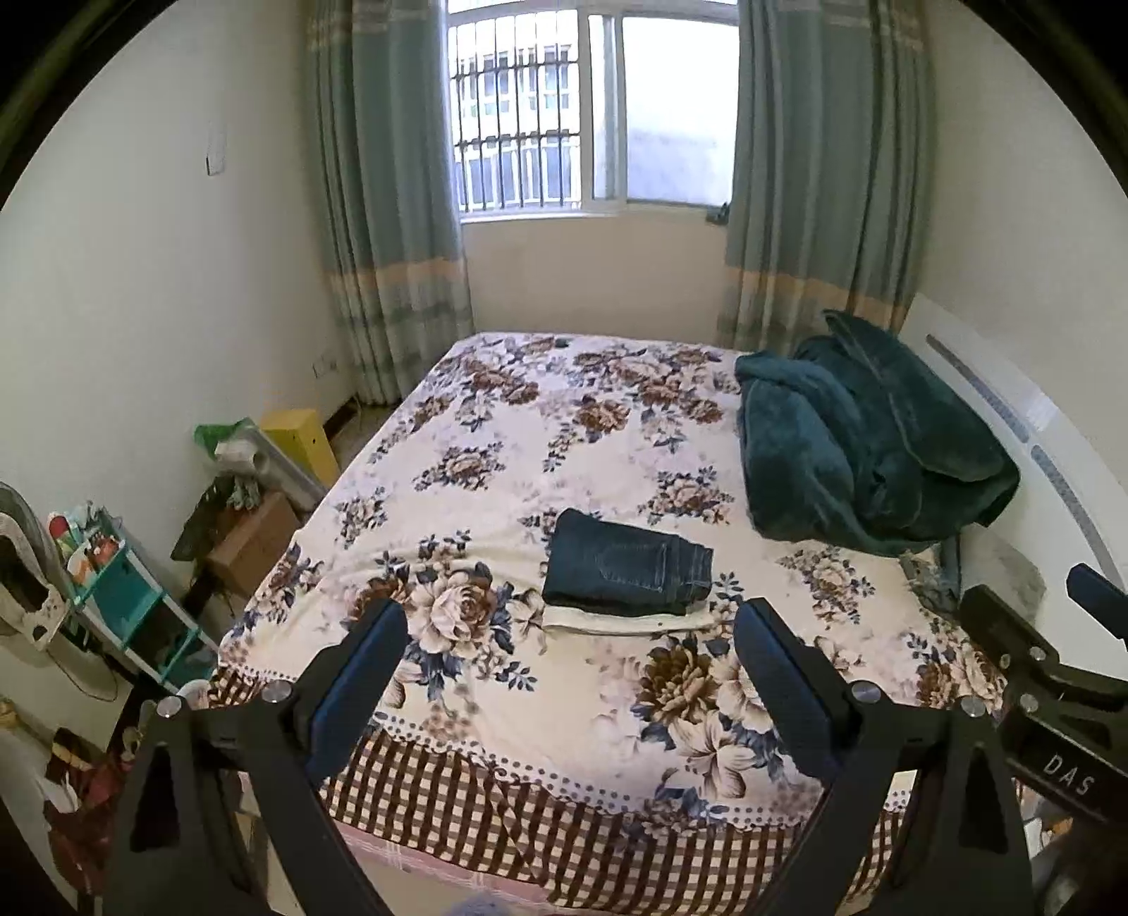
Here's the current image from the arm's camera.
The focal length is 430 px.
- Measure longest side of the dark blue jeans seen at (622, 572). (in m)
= 0.294
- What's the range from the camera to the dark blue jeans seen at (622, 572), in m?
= 0.742
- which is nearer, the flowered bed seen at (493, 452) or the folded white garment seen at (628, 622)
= folded white garment
